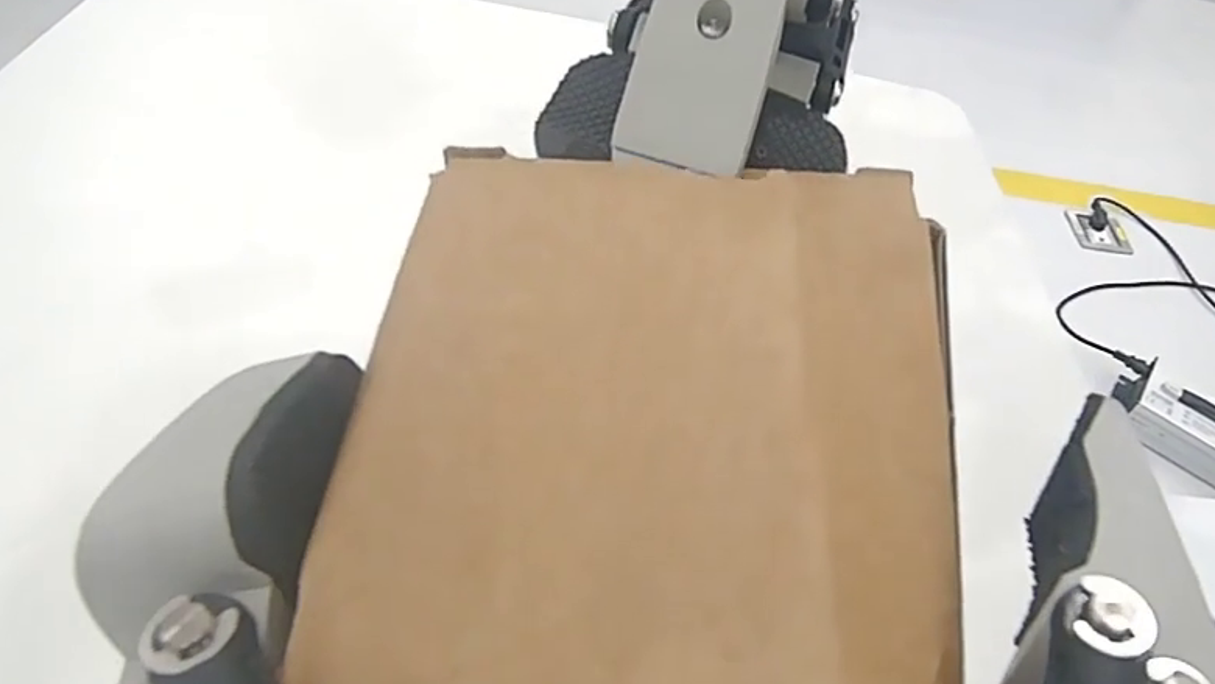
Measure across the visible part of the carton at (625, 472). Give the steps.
True size ~ 8.1 cm
Edge pixels: (337, 463), (955, 483)
Size in pixels = sqrt((955 - 337)**2 + (483 - 463)**2) = 618 px
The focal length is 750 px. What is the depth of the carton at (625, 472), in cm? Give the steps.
Depth = focal length * true size / size in pixels = 750 * 8.1 / 618 = 9.8 cm
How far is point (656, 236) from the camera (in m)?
0.117
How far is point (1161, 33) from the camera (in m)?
2.339
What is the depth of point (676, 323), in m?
0.109
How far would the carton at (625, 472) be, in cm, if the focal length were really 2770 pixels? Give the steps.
Depth = focal length * true size / size in pixels = 2770 * 8.1 / 618 = 36.3 cm
